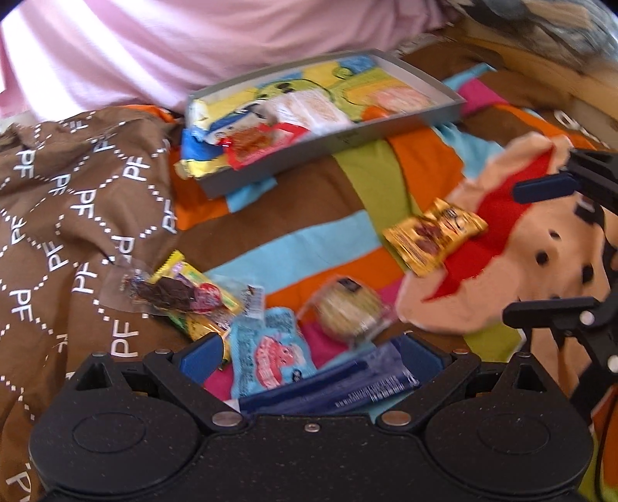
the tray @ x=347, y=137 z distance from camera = 0.29 meters
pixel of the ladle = no ladle visible
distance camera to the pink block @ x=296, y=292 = not found
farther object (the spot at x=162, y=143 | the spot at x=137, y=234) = the spot at x=162, y=143
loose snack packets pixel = x=270, y=347
